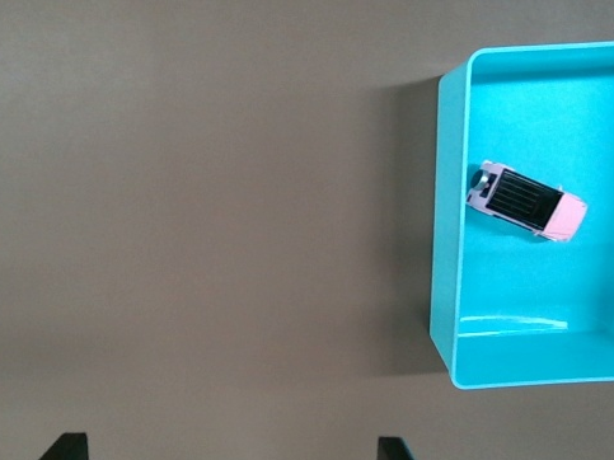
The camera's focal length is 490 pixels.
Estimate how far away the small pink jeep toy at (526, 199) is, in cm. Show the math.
True span ~ 4.6 cm
Edges: (517, 224), (534, 181)
Span in pixels = sqrt((534 - 517)**2 + (224 - 181)**2) = 46 px
Distance from the camera = focal length * true span / span in pixels = 490 * 4.6 / 46 = 49.0 cm
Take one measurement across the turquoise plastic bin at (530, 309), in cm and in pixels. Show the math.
True span ~ 32.7 cm
Edges: (551, 45), (551, 383)
Span in pixels = 383 - 45 = 338 px
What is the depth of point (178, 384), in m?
0.601
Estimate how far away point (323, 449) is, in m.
0.630
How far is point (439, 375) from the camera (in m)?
0.603
